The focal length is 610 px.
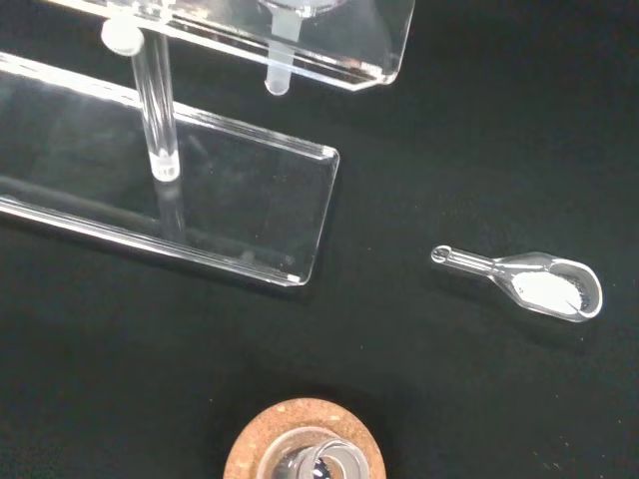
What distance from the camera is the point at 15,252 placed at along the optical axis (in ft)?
1.096

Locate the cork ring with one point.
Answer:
[302, 443]

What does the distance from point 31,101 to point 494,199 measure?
294mm

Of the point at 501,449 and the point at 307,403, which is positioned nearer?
the point at 307,403

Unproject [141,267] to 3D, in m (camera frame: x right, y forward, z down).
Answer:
(-0.101, 0.343, 0.015)

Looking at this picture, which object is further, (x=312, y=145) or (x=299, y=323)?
(x=312, y=145)

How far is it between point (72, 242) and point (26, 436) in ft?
0.338

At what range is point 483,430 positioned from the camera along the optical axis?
0.343 meters

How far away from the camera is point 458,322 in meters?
0.364

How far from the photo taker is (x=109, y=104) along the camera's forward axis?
1.237 feet

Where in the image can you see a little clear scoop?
[529,284]

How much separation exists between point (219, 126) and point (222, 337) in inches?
5.33

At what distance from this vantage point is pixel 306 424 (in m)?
0.300

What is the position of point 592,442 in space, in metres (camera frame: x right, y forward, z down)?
(0.154, 0.352, 0.116)

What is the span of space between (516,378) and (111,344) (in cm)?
22.9

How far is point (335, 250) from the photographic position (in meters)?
0.368

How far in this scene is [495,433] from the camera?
0.344 meters

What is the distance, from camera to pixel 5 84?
0.370m

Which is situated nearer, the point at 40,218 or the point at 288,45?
the point at 288,45
